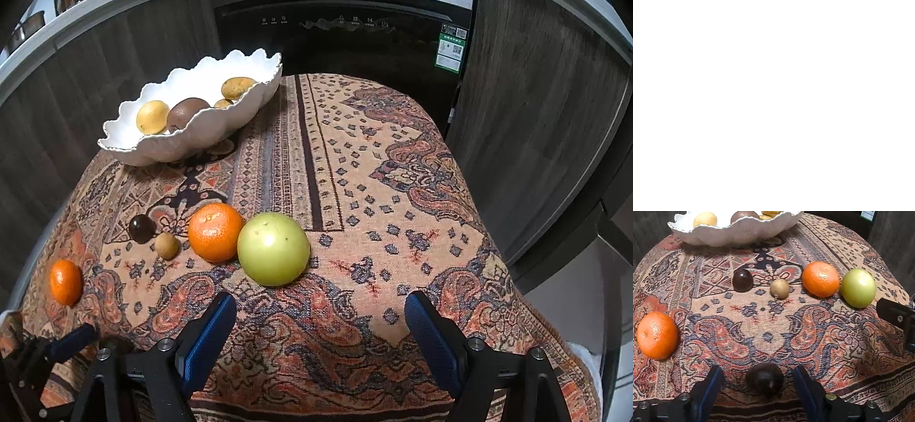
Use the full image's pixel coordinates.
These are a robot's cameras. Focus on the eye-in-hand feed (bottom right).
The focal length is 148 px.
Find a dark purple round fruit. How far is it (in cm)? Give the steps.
Position in the image: (764, 379)
Endpoints: (747, 370), (782, 387)
Apparent size = sqrt((782 - 747)**2 + (387 - 370)**2) = 39 px
Physical size ~ 3.0 cm
Distance from the camera = focal length * physical size / apparent size = 148 * 3.0 / 39 = 11.4 cm
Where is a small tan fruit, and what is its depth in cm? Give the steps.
Position in the image: (779, 289)
Endpoints: (779, 278), (779, 299)
Apparent size = 299 - 278 = 21 px
Physical size ~ 2.4 cm
Distance from the camera = focal length * physical size / apparent size = 148 * 2.4 / 21 = 16.9 cm
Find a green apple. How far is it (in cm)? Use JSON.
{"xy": [858, 287], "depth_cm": 13.4}
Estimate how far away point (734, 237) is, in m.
0.190
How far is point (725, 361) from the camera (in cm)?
13.1
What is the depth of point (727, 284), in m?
0.184
